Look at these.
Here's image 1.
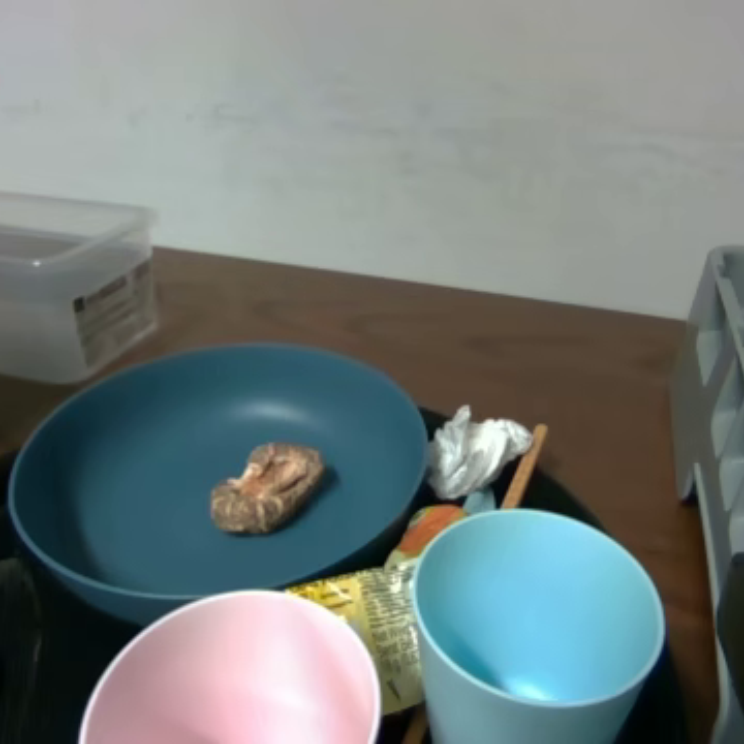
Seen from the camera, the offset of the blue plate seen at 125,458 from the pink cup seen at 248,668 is 0.10 m to the left, 0.04 m up and 0.17 m forward.
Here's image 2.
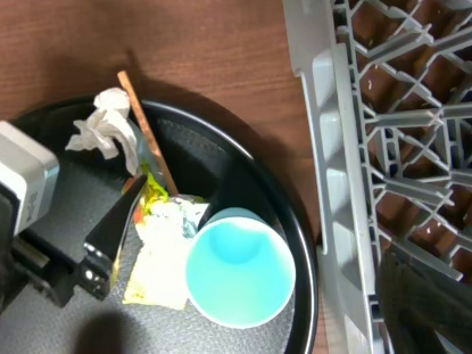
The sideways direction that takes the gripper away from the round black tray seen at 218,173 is left.
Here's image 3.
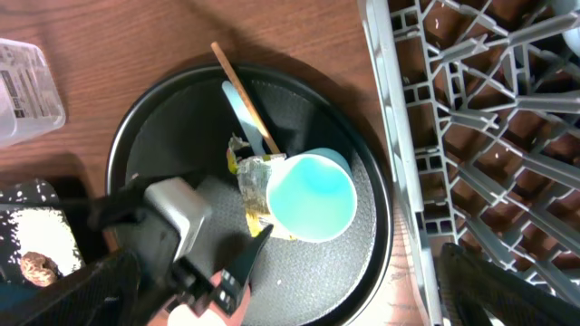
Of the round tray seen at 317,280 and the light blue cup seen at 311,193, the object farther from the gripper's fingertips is the round tray.
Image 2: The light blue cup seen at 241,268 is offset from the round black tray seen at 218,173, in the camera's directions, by 0.02 m to the right, 0.08 m down and 0.02 m back.
